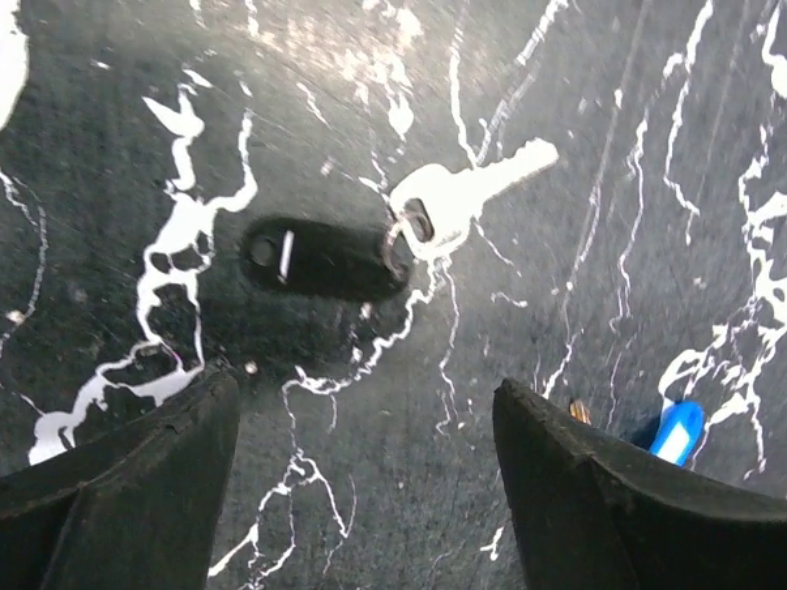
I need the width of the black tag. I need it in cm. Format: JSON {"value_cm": 2.1}
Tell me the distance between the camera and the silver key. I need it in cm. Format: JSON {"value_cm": 16.4}
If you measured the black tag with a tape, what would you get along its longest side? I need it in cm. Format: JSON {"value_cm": 4.9}
